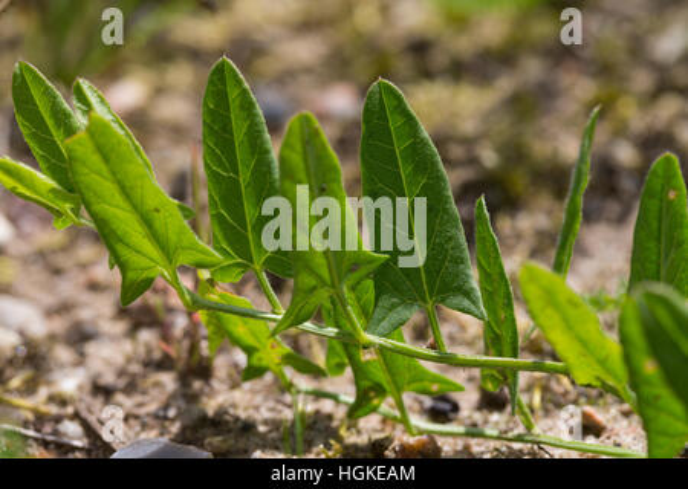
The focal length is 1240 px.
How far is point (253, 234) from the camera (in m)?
0.18
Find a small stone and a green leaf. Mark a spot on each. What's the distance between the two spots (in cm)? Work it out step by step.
Small stone: pixel (159, 450), depth ≈ 19.7 cm
Green leaf: pixel (413, 181), depth ≈ 18.0 cm
Difference across the image ≈ 5.7 cm
Depth difference = 19.7 - 18.0 = 1.7 cm
Distance = √(difference across the image² + depth difference²) = √(5.7² + 1.7²) = 5.9 cm
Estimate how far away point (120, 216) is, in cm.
17.2
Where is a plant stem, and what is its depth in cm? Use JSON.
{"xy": [389, 343], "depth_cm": 17.8}
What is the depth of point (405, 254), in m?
0.18
